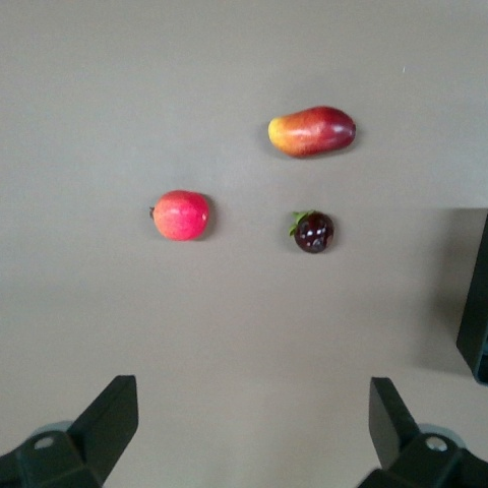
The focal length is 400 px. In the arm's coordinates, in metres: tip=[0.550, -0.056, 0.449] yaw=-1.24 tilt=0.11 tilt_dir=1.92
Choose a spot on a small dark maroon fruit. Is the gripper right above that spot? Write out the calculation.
Small dark maroon fruit: pixel (311, 231)
Where the gripper would land: (302, 261)
Gap right in the picture ≈ 0.016 m
Gap up in the picture ≈ 0.050 m
Picture right, in the arm's axes = (cos(yaw), sin(yaw)) = (cos(-1.24), sin(-1.24)) = (0.325, -0.946)
Picture up, in the arm's axes = (-sin(yaw), cos(yaw)) = (0.946, 0.325)
Move = gap right × picture right + gap up × picture up = 0.016 × (0.325, -0.946) + 0.050 × (0.946, 0.325) = (0.053, 0.001) m
Target = tip + move = (0.550, -0.056) + (0.053, 0.001) = (0.603, -0.055) m
Length of the move = √(0.053² + 0.001²) = 0.053 m
Lined up (within 0.02 m)? 0.053 ≥ 0.02, so no
